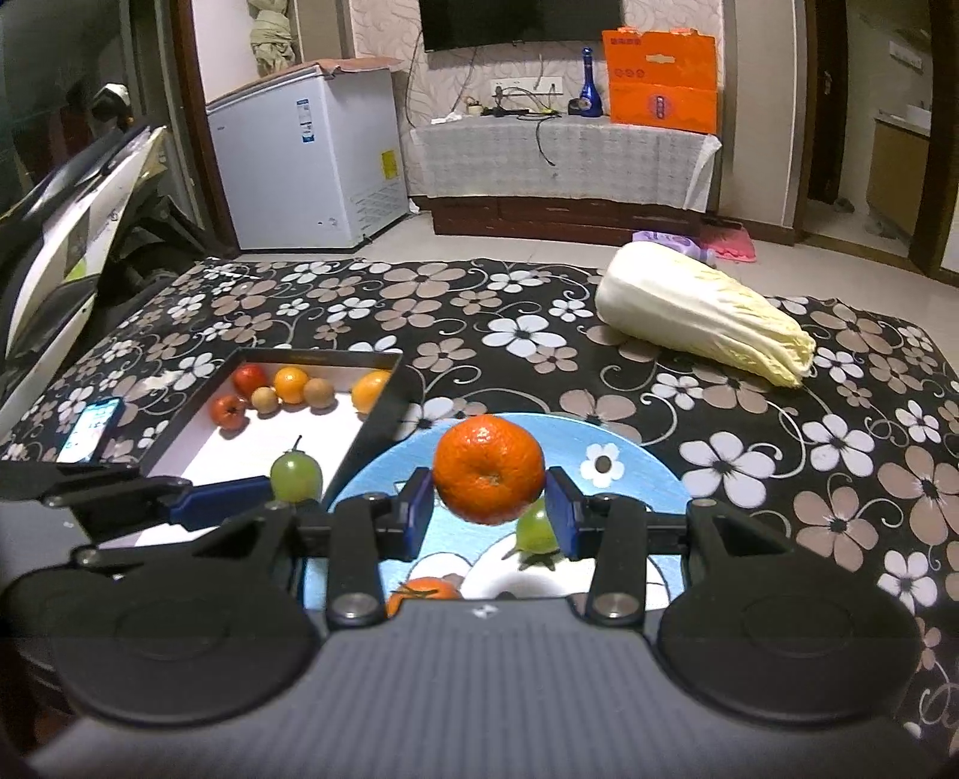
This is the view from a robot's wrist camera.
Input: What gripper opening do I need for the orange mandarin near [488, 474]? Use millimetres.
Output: Approx. 36 mm.
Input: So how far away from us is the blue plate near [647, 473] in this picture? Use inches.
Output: Approx. 9.4 in.
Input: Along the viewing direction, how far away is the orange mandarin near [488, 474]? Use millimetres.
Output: Approx. 138 mm.
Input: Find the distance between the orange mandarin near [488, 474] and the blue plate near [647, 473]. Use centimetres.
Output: Approx. 13.9 cm.
